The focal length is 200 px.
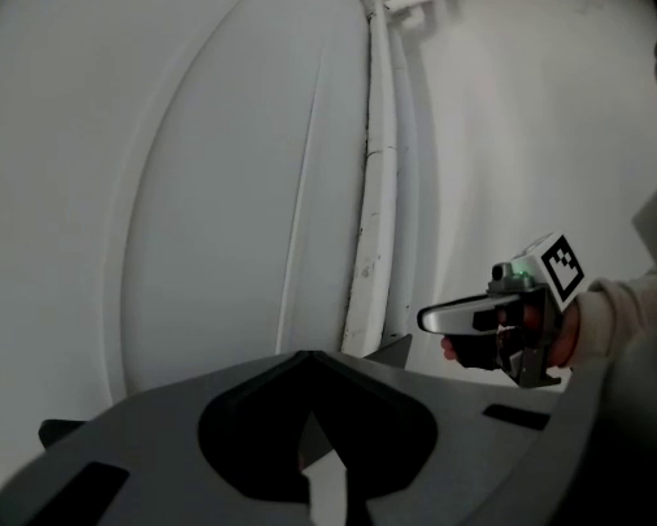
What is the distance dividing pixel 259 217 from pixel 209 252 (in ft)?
0.357

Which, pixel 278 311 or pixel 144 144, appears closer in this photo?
pixel 144 144

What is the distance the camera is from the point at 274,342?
14.99 inches

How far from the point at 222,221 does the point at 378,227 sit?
390mm

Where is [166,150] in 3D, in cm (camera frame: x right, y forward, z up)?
(-22.7, 20.2, 16.4)

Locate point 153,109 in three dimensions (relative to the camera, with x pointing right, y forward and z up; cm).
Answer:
(-24.4, 17.2, 22.4)

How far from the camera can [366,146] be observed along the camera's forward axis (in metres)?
0.595

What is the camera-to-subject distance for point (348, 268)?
56.1 centimetres

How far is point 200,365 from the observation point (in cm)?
26.4

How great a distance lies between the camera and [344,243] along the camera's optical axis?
1.771 ft

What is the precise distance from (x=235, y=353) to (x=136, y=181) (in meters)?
0.320

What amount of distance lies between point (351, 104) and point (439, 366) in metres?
1.125

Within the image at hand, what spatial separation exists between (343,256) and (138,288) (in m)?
0.458

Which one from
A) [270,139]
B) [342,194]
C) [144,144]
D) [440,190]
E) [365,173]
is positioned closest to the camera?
[144,144]

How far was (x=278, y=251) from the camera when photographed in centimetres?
37.4

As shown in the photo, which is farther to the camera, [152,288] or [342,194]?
[342,194]

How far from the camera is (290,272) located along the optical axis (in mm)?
399

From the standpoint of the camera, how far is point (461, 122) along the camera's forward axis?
0.808m

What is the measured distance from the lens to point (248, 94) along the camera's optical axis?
0.283 meters

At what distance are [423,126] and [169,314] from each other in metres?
1.317

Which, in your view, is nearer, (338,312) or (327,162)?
(327,162)

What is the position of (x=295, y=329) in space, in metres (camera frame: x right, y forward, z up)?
(-0.073, 0.424, -0.150)

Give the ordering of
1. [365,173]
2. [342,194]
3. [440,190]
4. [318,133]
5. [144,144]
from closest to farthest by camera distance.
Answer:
[144,144], [318,133], [342,194], [365,173], [440,190]
